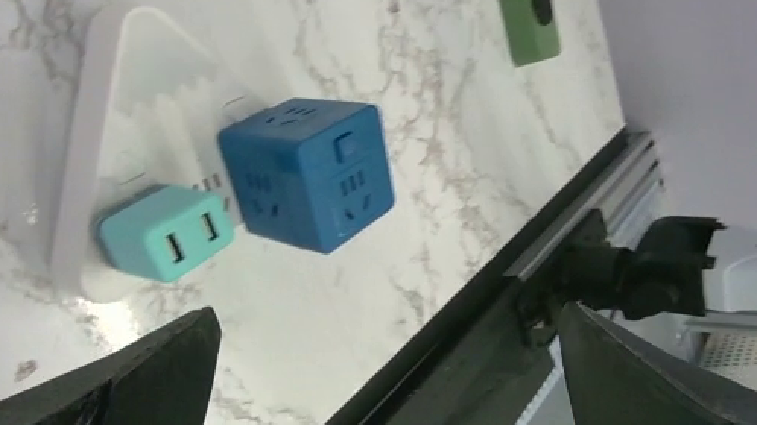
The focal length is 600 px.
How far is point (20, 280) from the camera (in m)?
0.267
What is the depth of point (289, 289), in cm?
37.4
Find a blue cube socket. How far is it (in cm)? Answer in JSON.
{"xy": [309, 160], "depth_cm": 26.7}
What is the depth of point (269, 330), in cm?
36.3
